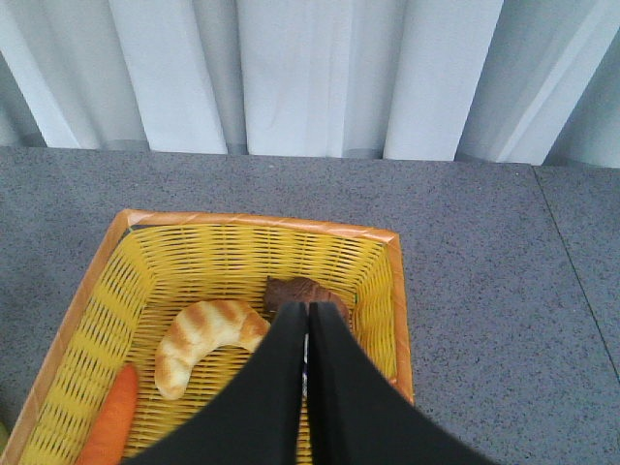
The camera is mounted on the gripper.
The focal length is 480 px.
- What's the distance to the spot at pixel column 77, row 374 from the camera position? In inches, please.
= 15.5
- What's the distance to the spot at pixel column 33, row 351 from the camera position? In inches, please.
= 18.0
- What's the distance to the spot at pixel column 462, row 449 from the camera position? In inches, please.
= 2.4
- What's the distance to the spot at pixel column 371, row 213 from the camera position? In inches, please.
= 22.9
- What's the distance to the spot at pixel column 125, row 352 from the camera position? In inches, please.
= 17.6
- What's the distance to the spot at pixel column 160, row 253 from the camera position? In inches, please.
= 19.2
